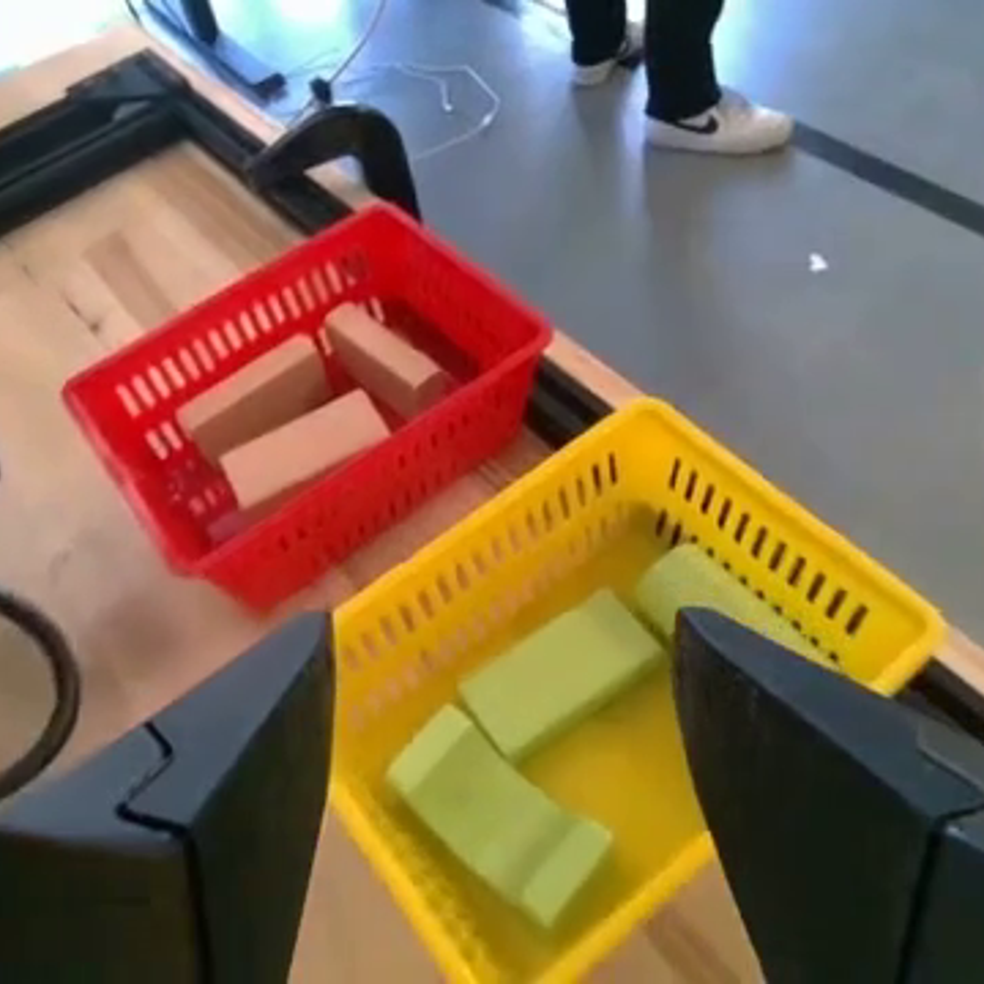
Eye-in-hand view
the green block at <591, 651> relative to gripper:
Right by 4.1 centimetres; down by 8.9 centimetres; forward by 14.9 centimetres
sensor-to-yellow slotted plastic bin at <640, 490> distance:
30.4 centimetres
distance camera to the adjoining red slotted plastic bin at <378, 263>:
38.0 centimetres
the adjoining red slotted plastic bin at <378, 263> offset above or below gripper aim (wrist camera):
Up by 1.6 centimetres
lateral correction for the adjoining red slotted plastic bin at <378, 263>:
Left
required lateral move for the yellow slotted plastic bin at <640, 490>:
Right
